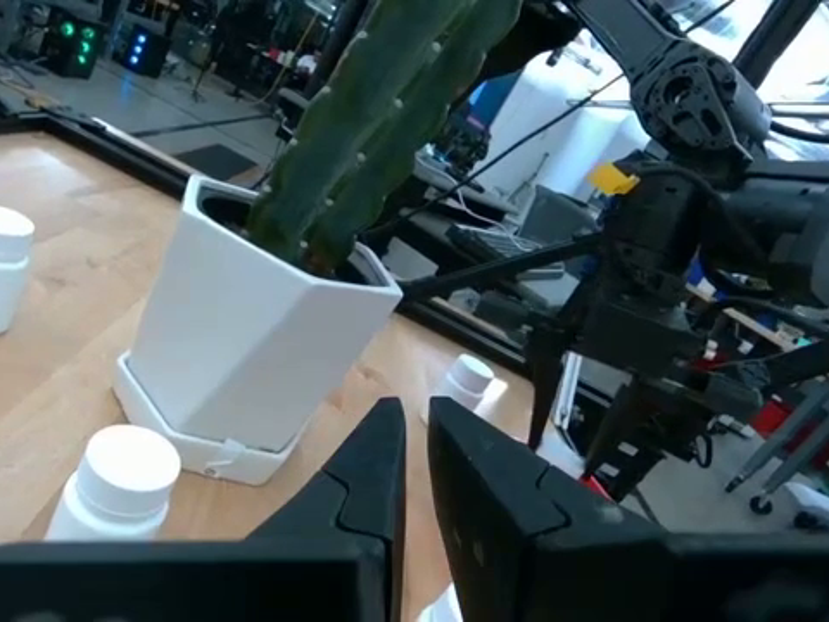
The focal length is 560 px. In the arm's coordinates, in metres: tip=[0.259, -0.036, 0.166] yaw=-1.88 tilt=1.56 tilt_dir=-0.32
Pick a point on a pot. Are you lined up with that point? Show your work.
Pot: pixel (251, 346)
Spot straight below the gripper: below the picture
Offset right in the picture ≈ -0.030 m
Offset up in the picture ≈ 0.165 m
Picture right, in the arm's axes = (cos(yaw), sin(yaw)) = (cos(-1.88), sin(-1.88)) = (-0.304, -0.953)
Picture up, in the arm's axes = (-sin(yaw), cos(yaw)) = (0.953, -0.304)
Move = offset right * picture right + offset up * picture up = -0.030 * (-0.304, -0.953) + 0.165 * (0.953, -0.304) = (0.166, -0.022) m
Goal = tip + move = (0.259, -0.036) + (0.166, -0.022) = (0.425, -0.058) m
Length of the move = sqrt(0.166^2 + (-0.022)^2) = 0.167 m
Lined up (within 0.02 m)? 0.167 >= 0.02, so no
